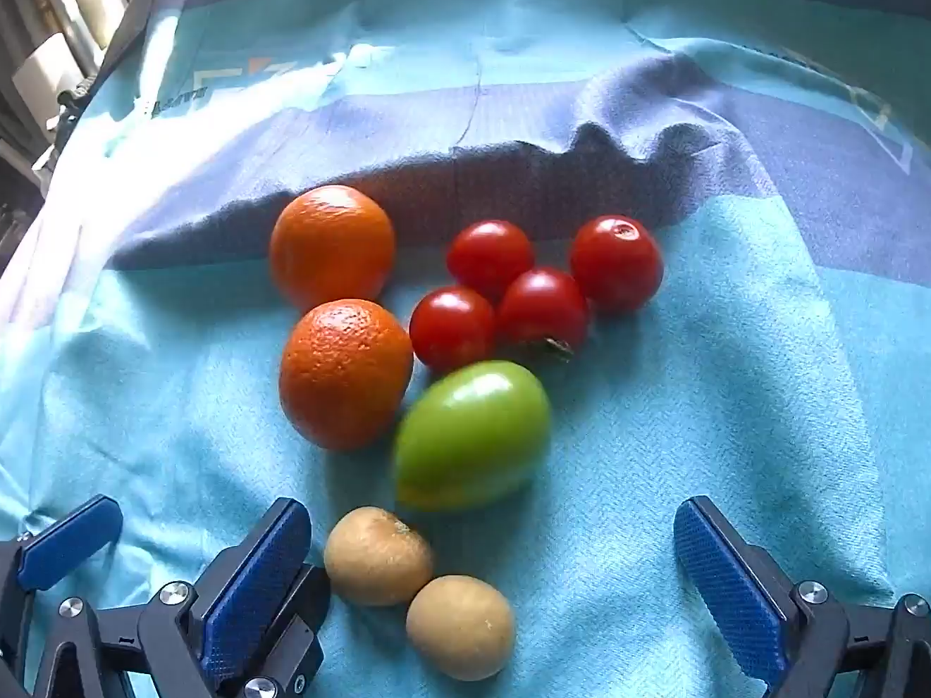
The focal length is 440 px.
Q: Distance of the green tomato from the lens, in centimeters?
A: That's 9.9 cm.
Q: Distance of the blue cloth from the lens, in centimeters?
A: That's 11.8 cm.
Q: How much jaw opening does the green tomato require, in centimeters?
A: Just about 3.8 cm.
Q: The green tomato at x=472, y=433 to the blue cloth at x=708, y=386, how far, in centimeters?
A: Best guess: 7.2 cm.
